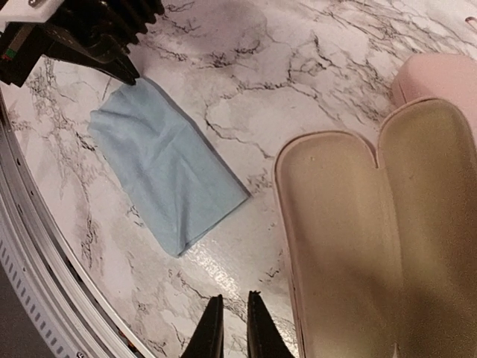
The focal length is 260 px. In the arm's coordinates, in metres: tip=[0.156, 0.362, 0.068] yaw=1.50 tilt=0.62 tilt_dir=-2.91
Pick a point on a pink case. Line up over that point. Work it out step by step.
Pink case: at (446, 76)
Where the gripper would land: (254, 274)
Offset right in the image ~ 0.121 m
Offset up in the image ~ 0.109 m
Image right, in the arm's axes = (cos(yaw), sin(yaw)) = (cos(1.50), sin(1.50)) = (0.071, 0.997)
Image up, in the arm's axes = (-sin(yaw), cos(yaw)) = (-0.997, 0.071)
Move = offset right * image right + offset up * image up = 0.121 * (0.071, 0.997) + 0.109 * (-0.997, 0.071) = (-0.100, 0.128) m
New position = tip + move = (0.156, 0.362) + (-0.100, 0.128) = (0.056, 0.490) m
Distance to move = sqrt((-0.100)**2 + 0.128**2) = 0.162 m
Lined up before moving (within 0.02 m)? 0.162 >= 0.02, so no
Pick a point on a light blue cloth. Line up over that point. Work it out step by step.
Light blue cloth: at (181, 189)
Where the gripper would land: (254, 274)
Offset right in the image ~ -0.047 m
Offset up in the image ~ 0.054 m
Image right, in the arm's axes = (cos(yaw), sin(yaw)) = (cos(1.50), sin(1.50)) = (0.071, 0.997)
Image up, in the arm's axes = (-sin(yaw), cos(yaw)) = (-0.997, 0.071)
Move = offset right * image right + offset up * image up = -0.047 * (0.071, 0.997) + 0.054 * (-0.997, 0.071) = (-0.057, -0.043) m
New position = tip + move = (0.156, 0.362) + (-0.057, -0.043) = (0.099, 0.319) m
Distance to move = sqrt((-0.057)**2 + (-0.043)**2) = 0.071 m
Lined up before moving (within 0.02 m)? 0.071 >= 0.02, so no
